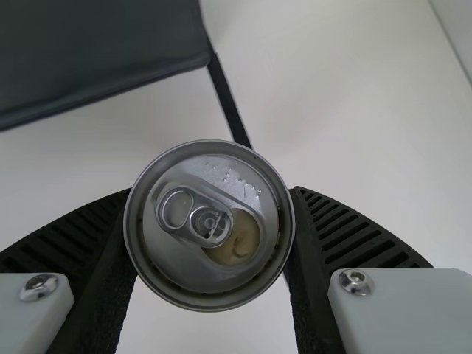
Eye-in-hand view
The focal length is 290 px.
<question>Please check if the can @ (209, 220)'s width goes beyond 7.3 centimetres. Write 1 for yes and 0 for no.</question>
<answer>0</answer>
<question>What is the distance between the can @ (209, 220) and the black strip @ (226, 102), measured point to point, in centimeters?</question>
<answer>29.5 centimetres</answer>
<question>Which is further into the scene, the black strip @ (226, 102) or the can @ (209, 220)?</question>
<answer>the black strip</answer>
